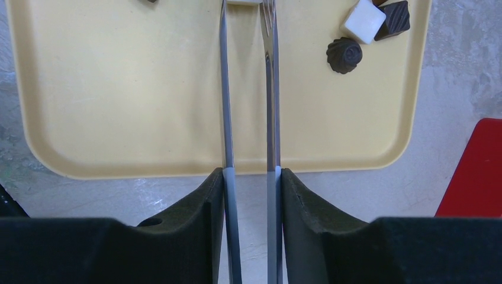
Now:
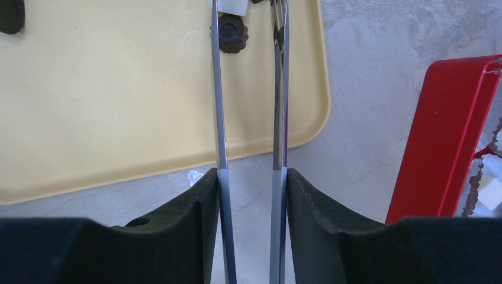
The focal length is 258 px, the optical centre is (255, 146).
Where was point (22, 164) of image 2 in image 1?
[102, 138]
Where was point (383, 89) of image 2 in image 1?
[443, 132]
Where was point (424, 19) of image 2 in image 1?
[483, 82]
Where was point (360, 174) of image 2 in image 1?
[410, 203]
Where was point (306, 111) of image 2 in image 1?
[385, 139]
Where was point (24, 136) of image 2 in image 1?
[116, 108]
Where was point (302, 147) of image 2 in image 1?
[373, 171]
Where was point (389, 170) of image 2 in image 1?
[432, 204]
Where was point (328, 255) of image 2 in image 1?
on the gripper
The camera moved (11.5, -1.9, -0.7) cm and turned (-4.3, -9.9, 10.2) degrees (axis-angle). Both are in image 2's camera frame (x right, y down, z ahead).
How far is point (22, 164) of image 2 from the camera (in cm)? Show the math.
Match in image 1: (102, 138)
Lens distortion: small
With the camera's turn undone = (102, 138) rotated by (4.3, 9.9, -10.2) degrees = (156, 141)
Disparity in x = 156 − 22 = 134 px
Pixels from centre = 156 − 255 = -99 px
Depth = (focal length × move right − pixels from centre × move ahead) / disparity = (258 × 11.5 − (-99) × (-0.7)) / 134 = (2967 − 69.3) / 134 = 2897.7 / 134 = 21.6 cm
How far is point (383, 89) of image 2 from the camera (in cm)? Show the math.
Match in image 1: (443, 132)
Lens distortion: small
With the camera's turn undone = (443, 132) rotated by (4.3, 9.9, -10.2) degrees = (516, 65)
Disparity in x = 516 − 383 = 133 px
Pixels from centre = 516 − 255 = 261 px
Depth = (focal length × move right − pixels from centre × move ahead) / disparity = (258 × 11.5 − 261 × (-0.7)) / 133 = (2967 − (-182.7)) / 133 = 3149.7 / 133 = 23.7 cm
